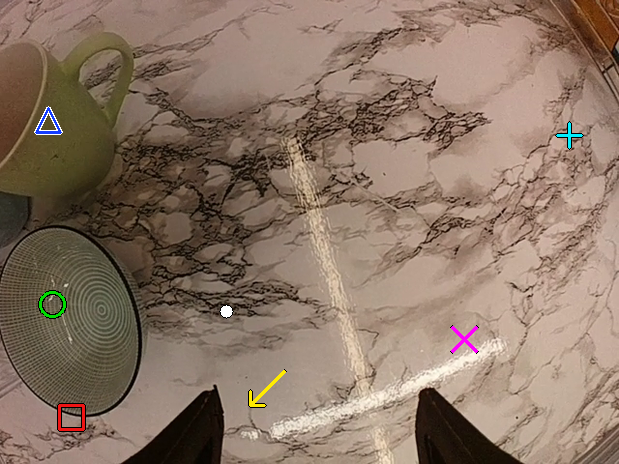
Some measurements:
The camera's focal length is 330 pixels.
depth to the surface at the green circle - 0.171 metres.
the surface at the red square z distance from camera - 0.189 metres.
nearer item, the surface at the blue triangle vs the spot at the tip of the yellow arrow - The surface at the blue triangle.
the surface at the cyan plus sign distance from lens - 0.242 metres.
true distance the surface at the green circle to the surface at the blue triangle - 0.129 metres.
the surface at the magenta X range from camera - 0.220 metres.
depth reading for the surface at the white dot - 0.206 metres.
